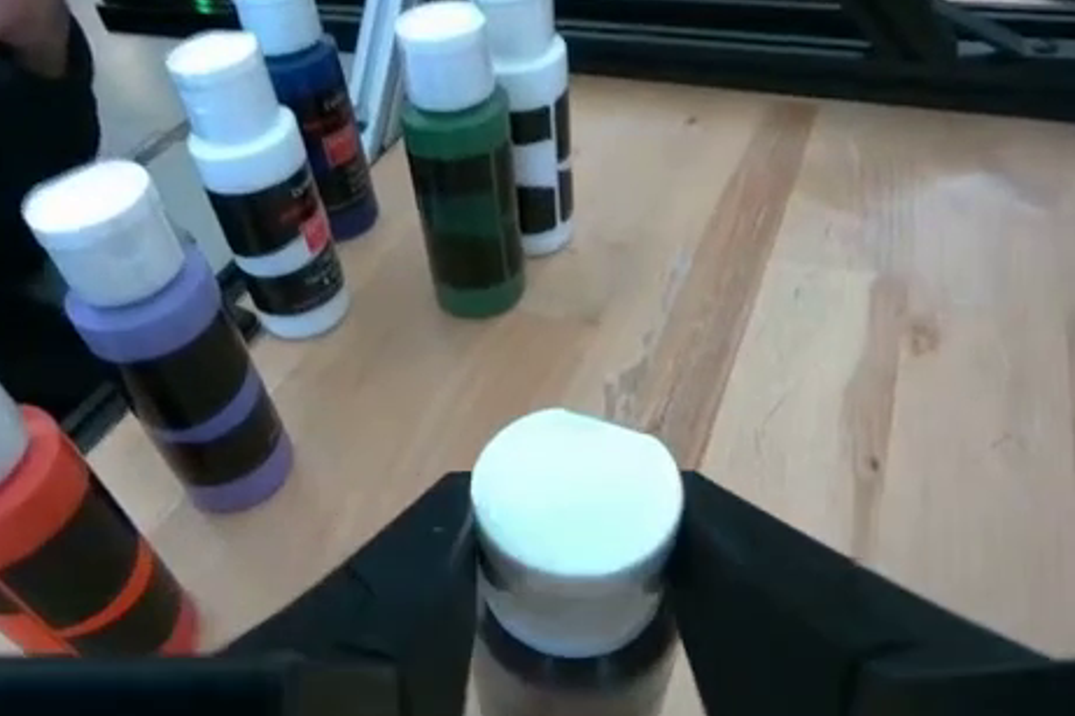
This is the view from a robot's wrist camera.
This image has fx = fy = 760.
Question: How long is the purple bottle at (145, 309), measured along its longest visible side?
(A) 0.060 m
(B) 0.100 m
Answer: B

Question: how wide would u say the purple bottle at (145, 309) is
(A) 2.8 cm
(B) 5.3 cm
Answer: A

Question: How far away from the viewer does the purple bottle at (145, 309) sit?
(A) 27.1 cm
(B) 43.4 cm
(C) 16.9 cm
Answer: C

